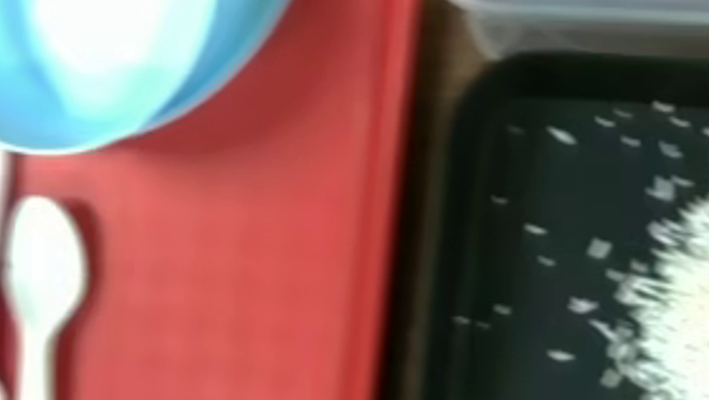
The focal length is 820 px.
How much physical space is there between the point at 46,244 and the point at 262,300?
0.285 feet

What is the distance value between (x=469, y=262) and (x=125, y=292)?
13.3 cm

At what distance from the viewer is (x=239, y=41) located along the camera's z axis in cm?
28.0

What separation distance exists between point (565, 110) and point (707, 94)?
0.04 metres

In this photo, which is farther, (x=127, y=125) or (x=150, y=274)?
(x=150, y=274)

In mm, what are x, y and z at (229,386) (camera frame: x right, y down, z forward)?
(-49, 72, 310)

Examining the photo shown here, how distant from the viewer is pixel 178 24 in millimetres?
300

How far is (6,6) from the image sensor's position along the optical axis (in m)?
0.31

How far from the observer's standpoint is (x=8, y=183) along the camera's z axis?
0.32 metres

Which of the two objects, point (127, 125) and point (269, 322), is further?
point (269, 322)

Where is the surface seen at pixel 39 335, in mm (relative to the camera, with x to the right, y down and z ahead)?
(-125, 54, 314)

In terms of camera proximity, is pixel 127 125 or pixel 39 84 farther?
pixel 39 84

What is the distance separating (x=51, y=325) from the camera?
0.31m

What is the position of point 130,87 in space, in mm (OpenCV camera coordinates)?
(-83, -41, 302)

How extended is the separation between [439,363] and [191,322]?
96mm

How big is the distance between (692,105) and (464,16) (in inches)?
3.12

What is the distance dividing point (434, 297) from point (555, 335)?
0.144ft

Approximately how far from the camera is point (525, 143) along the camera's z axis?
288 millimetres

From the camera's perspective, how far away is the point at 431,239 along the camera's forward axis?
29.2cm

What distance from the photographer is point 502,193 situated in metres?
0.29

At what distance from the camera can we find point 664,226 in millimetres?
281
